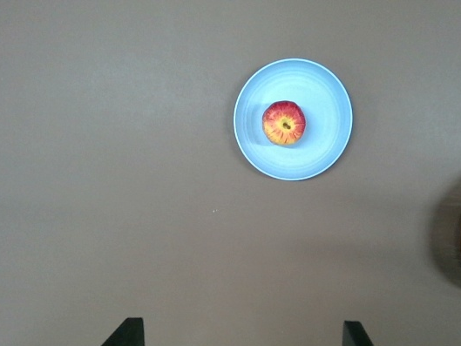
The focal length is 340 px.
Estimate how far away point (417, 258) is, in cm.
63.9
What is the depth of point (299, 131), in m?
0.534
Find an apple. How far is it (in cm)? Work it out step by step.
Pixel: (282, 118)
Edges: (284, 101), (284, 145)
Size in the image = 145 - 101 = 44 px
Actual size: about 6.7 cm
Distance = focal length * actual size / size in the image = 340 * 6.7 / 44 = 51.8 cm
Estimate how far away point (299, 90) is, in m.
0.572
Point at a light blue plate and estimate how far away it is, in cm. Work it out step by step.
Pixel: (301, 82)
Edges: (293, 58), (293, 179)
Size in the image = 179 - 58 = 121 px
Actual size: about 19.9 cm
Distance = focal length * actual size / size in the image = 340 * 19.9 / 121 = 55.9 cm
